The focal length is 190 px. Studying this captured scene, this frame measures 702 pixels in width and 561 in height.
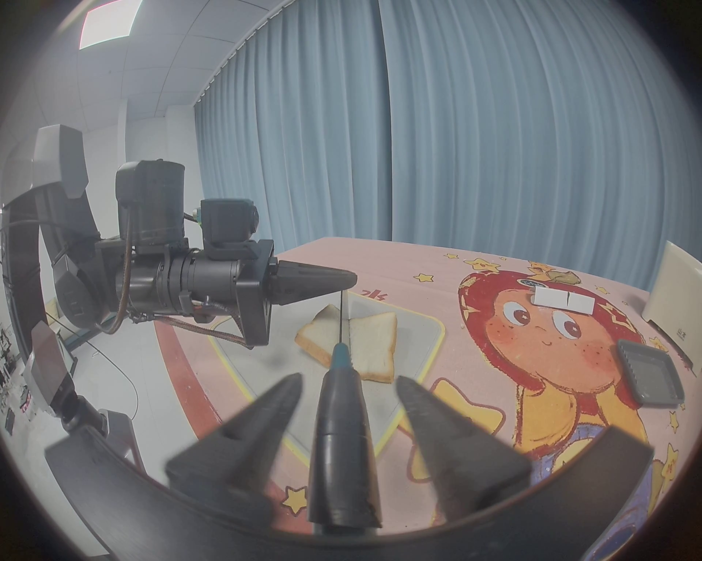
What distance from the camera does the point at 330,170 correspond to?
1142 millimetres

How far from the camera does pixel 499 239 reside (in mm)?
791

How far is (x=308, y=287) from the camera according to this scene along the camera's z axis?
0.152 meters

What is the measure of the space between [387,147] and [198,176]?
287.0 centimetres

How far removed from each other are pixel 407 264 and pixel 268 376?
1.103 feet

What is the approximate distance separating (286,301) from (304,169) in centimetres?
140.3

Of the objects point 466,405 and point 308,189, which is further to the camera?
point 308,189

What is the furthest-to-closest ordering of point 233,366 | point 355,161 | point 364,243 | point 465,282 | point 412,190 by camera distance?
point 355,161, point 412,190, point 364,243, point 465,282, point 233,366

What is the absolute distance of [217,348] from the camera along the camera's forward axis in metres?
0.194

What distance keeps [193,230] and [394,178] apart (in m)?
2.989

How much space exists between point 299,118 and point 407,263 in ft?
4.436

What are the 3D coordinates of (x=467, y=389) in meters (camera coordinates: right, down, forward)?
(0.099, 0.093, 0.132)

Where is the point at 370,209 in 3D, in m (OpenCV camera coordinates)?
(0.120, -0.421, 1.085)

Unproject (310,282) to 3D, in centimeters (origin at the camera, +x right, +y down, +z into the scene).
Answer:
(-3.2, 0.2, 15.2)

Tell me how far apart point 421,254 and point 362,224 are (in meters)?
0.765

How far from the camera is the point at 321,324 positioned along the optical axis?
0.583 ft

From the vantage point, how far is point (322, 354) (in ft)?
0.535

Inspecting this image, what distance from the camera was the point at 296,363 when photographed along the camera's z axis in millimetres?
175

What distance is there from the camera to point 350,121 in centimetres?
90.7

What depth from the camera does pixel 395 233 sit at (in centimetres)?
102.4

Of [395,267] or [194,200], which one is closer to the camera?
[395,267]

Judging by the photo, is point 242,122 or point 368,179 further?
point 242,122

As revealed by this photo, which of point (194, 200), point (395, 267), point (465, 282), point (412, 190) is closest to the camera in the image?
point (465, 282)
